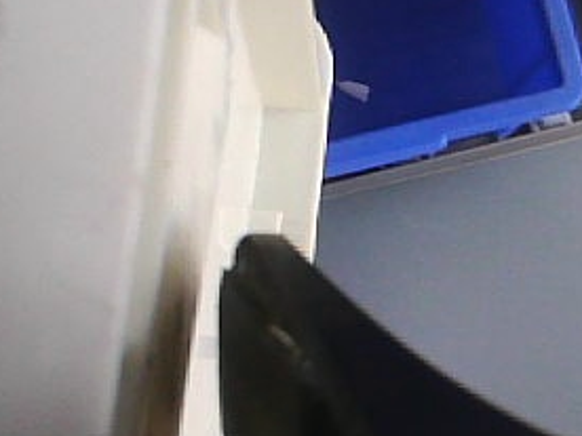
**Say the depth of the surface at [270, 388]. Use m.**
0.103 meters

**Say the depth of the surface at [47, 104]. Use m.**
0.094 meters

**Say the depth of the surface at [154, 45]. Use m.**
0.097 meters

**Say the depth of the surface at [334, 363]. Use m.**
0.089 meters

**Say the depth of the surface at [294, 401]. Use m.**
0.093 meters

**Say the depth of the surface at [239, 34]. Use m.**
0.230 meters

